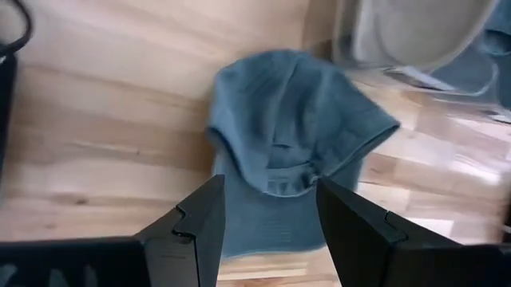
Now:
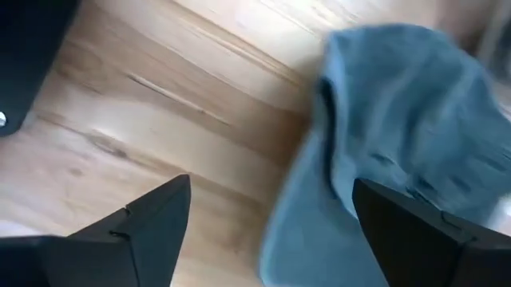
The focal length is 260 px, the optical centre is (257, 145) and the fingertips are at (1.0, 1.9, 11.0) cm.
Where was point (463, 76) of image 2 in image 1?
[323, 78]
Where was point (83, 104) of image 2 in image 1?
[38, 176]
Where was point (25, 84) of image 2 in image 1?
out of view
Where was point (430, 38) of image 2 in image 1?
[293, 58]
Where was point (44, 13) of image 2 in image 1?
out of view
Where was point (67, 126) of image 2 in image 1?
[31, 195]
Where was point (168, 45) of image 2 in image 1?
[93, 111]
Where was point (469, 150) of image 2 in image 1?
[343, 123]
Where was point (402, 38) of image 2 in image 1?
[273, 62]
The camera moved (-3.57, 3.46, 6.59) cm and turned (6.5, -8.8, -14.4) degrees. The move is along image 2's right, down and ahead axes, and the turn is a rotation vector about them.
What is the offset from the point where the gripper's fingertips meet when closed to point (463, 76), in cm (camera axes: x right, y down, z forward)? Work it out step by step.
Same point in image 1: (323, 78)
Lens distortion: small
Corrected for the turn = (323, 78) rotated by (-6.5, 8.8, 14.4) degrees = (377, 130)
Disparity in x = 377 − 463 = -86 px
Pixels from centre = 377 − 257 = 120 px
Depth = (focal length × move right − pixels from centre × move ahead) ÷ disparity = (260 × (-3.57) − 120 × 6.59) ÷ (-86) = (-928.2 − 790.8) ÷ (-86) = -1719 ÷ (-86) = 20.0 cm
Right of the camera ≈ 16.1 cm
Down from the camera ≈ -5.5 cm
Offset = (right, down, depth) − fingertips = (16.1, -5.5, 20.0) − (1.0, 1.9, 11.0) = (15.1, -7.4, 9.0) cm
Between the fingers? no
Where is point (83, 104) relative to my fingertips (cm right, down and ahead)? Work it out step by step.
Same point in image 1: (38, 176)
Lens distortion: small
Corrected for the turn = (38, 176) rotated by (-6.5, 8.8, 14.4) degrees = (93, 155)
Disparity in y = 155 − 104 = 51 px
Pixels from centre = 155 − 145 = 10 px
Depth = (focal length × move down − pixels from centre × move ahead) ÷ disparity = (260 × 3.46 − 10 × 6.59) ÷ 51 = (899.6 − 65.9) ÷ 51 = 833.7 ÷ 51 = 16.3 cm
Right of the camera = (x − centre x) × depth ÷ focal length = (83 − 257) × 16.3 ÷ 260 = -10.9 cm
Down from the camera = (y − centre y) × depth ÷ focal length = (104 − 145) × 16.3 ÷ 260 = -2.6 cm
Offset = (right, down, depth) − fingertips = (-10.9, -2.6, 16.3) − (1.0, 1.9, 11.0) = (-11.9, -4.5, 5.3) cm
Between the fingers? no
